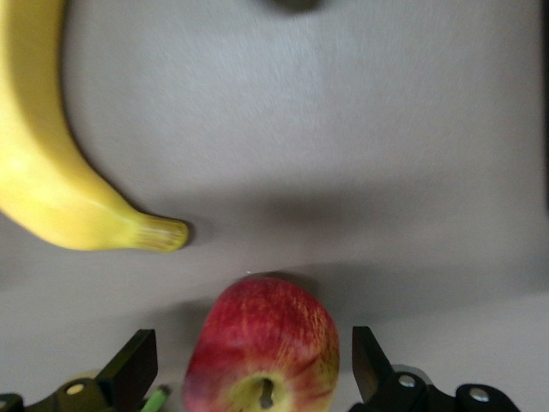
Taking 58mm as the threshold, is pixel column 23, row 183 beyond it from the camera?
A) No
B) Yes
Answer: B)
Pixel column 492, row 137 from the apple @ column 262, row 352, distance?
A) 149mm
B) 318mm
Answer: A)
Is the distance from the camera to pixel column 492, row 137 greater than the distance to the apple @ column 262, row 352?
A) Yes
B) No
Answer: A)
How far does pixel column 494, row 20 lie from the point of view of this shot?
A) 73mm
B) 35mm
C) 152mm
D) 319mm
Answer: C)
